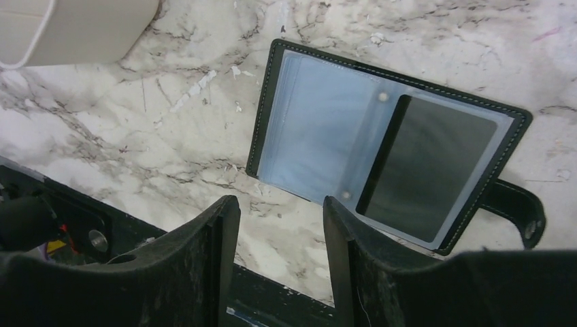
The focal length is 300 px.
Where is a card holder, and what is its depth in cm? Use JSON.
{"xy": [371, 137], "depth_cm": 18.6}
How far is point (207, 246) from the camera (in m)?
0.094
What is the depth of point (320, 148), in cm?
20.2
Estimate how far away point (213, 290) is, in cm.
10.1
